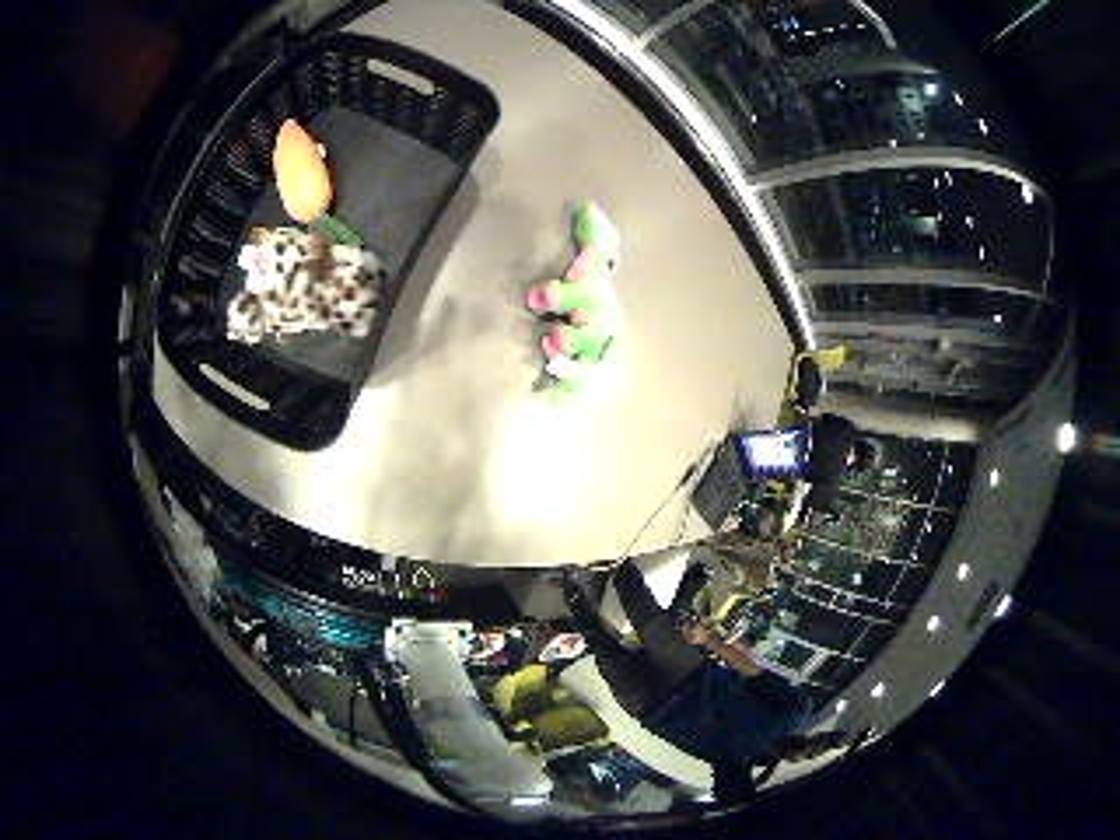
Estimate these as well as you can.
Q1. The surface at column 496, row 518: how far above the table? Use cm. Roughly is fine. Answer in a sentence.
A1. Its height is 0 cm.

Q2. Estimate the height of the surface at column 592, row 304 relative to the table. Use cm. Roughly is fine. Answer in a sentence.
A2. Its height is 7 cm.

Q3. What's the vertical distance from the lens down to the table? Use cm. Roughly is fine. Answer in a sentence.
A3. The camera is at 36 cm.

